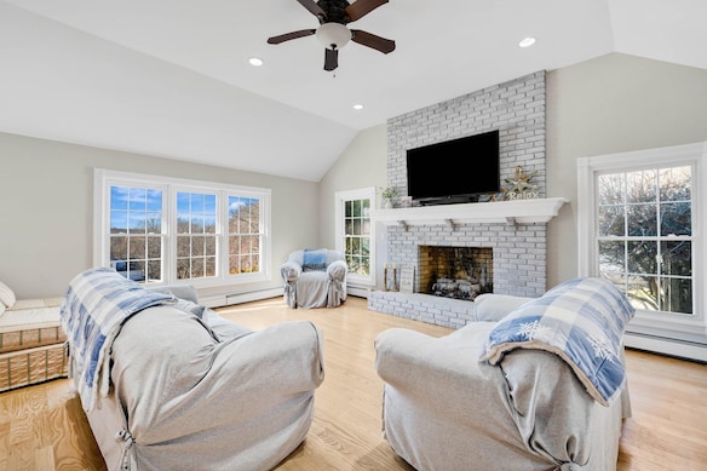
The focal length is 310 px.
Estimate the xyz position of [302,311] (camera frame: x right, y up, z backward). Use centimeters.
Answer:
(-80, -118, -484)

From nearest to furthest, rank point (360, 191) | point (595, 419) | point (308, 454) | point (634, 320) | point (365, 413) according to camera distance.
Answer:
point (595, 419), point (308, 454), point (365, 413), point (634, 320), point (360, 191)

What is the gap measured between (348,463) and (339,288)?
3601mm

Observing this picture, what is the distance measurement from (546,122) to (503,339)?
3518 mm

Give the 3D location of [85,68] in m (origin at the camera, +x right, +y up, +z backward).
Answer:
(-2.68, 1.67, -3.04)

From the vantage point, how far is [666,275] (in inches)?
125

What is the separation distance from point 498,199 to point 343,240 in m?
3.08

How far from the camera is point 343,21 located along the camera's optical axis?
2388mm

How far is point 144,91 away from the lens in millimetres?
3504

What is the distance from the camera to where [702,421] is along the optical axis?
207 centimetres

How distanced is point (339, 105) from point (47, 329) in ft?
13.5

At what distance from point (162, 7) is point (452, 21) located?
7.89 ft

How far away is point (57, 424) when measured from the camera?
2.02 meters

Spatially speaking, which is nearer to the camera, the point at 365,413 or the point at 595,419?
the point at 595,419

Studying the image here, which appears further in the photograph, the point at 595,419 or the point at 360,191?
the point at 360,191

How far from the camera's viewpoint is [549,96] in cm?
370

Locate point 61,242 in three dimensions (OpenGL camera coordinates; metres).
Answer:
(-3.55, -0.09, -3.72)

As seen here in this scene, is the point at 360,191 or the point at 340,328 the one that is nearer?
the point at 340,328

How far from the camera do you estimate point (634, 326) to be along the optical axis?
129 inches

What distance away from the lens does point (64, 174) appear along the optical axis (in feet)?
12.3

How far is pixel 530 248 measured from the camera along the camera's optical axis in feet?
12.5

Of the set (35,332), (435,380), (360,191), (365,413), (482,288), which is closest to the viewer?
(435,380)

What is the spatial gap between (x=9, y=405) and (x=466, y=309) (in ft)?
14.1
